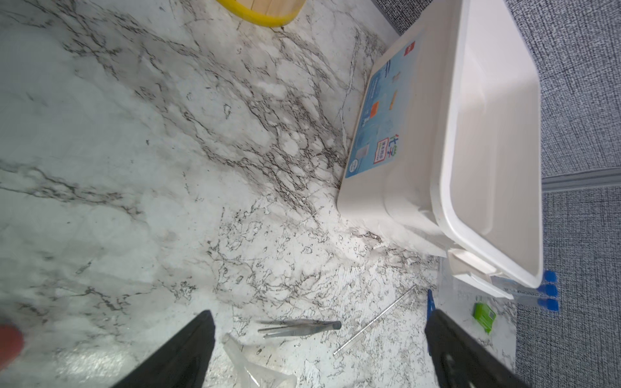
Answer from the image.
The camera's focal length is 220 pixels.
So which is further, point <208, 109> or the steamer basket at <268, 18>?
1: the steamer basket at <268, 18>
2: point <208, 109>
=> 1
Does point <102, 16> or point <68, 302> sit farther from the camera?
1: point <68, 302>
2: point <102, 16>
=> 2
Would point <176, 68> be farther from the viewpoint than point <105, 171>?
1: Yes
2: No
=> 1
